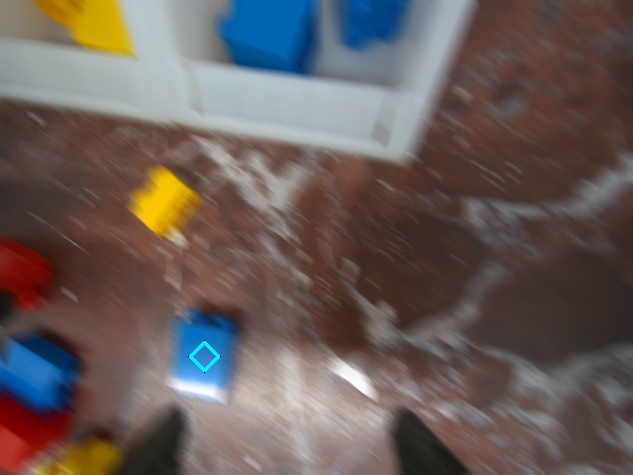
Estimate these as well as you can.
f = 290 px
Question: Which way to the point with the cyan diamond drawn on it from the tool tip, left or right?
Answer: left

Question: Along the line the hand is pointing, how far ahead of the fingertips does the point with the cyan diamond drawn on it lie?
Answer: 60 mm

